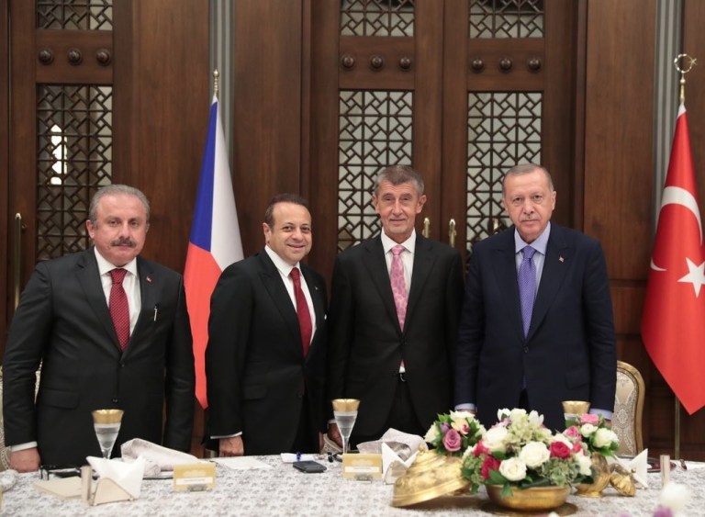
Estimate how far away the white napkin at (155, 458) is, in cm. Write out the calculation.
Opposite edges: (127, 441), (196, 462)
Real span ≈ 19.5 cm
Apparent span = √((196 - 127)² + (462 - 441)²) = 72 px
Focal length ≈ 890 px
Depth = focal length × real span / apparent span = 890 × 19.5 / 72 = 241.0 cm
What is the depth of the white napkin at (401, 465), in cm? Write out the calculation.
Opposite edges: (386, 443), (386, 484)
Real span ≈ 10.4 cm
Apparent span = 484 - 443 = 41 px
Depth = focal length × real span / apparent span = 890 × 10.4 / 41 = 225.8 cm
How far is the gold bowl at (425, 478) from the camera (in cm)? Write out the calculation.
Opposite edges: (391, 501), (467, 481)
Real span ≈ 17.7 cm
Apparent span = √((467 - 391)² + (501 - 481)²) = 79 px
Depth = focal length × real span / apparent span = 890 × 17.7 / 79 = 199.4 cm
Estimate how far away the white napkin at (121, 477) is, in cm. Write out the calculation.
Opposite edges: (88, 463), (145, 463)
Real span ≈ 13.3 cm
Apparent span = 145 - 88 = 57 px
Depth = focal length × real span / apparent span = 890 × 13.3 / 57 = 207.7 cm
